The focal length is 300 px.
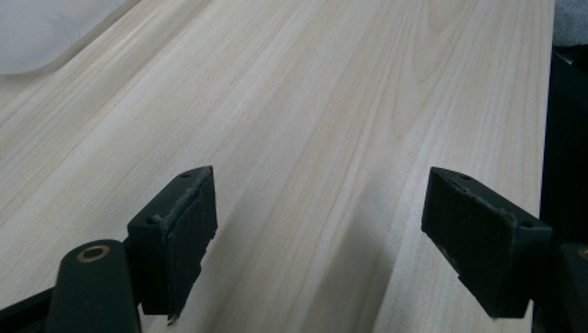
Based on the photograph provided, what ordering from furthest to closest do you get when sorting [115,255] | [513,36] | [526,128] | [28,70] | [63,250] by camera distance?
[513,36]
[526,128]
[28,70]
[63,250]
[115,255]

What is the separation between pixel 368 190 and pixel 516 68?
0.412 feet

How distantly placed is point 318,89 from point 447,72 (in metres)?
0.075

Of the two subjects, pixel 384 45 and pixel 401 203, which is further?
pixel 384 45

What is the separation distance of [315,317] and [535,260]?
0.071 metres

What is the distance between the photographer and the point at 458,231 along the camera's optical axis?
0.080 m

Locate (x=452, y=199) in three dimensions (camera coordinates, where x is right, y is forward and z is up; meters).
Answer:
(0.043, 0.081, -0.009)

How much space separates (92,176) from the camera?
0.391 feet

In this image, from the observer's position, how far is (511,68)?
0.173 metres

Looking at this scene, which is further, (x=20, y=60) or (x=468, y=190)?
(x=20, y=60)

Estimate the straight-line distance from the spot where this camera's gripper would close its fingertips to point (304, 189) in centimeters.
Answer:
1.5

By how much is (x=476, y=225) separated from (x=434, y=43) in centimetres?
13.7

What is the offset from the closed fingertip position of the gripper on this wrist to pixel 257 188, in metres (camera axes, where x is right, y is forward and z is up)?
(-0.025, 0.012, -0.001)

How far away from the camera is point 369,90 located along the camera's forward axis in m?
0.154

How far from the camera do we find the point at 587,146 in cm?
24.1

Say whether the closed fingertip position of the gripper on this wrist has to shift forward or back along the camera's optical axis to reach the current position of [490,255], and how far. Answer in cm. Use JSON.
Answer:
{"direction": "back", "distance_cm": 4.5}

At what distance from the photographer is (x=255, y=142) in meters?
0.134

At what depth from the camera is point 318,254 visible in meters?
0.117

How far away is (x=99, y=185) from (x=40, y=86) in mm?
58

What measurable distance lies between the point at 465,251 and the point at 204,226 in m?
0.070

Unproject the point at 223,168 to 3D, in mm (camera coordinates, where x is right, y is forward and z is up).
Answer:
(-30, 127, -1)

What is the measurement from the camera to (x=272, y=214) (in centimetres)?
12.1

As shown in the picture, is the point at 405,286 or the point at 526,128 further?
the point at 526,128

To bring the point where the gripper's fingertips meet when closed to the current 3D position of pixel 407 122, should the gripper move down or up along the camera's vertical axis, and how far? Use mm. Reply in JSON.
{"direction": "up", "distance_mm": 29}

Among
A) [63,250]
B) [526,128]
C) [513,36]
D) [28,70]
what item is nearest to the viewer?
[63,250]

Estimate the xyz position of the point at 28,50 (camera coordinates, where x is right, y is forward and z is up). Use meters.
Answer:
(-0.117, 0.132, 0.051)

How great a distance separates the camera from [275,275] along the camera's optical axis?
0.367 ft
